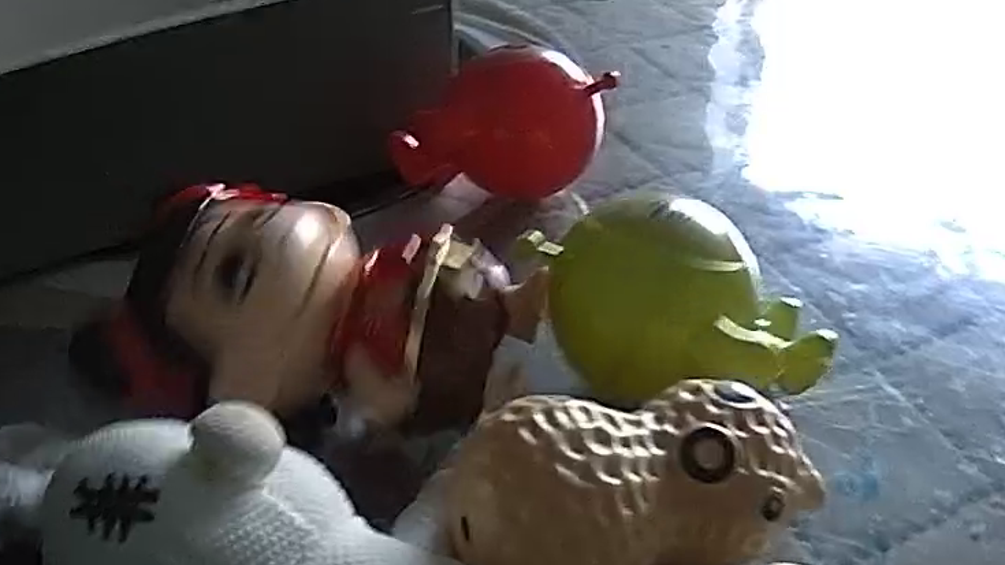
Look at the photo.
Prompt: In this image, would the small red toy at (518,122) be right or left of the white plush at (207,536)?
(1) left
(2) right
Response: (2) right

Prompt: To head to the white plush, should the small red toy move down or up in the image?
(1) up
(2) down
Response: (2) down

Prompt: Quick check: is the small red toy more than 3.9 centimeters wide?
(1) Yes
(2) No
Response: (1) Yes

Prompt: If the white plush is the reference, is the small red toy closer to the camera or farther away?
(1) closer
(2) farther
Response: (2) farther

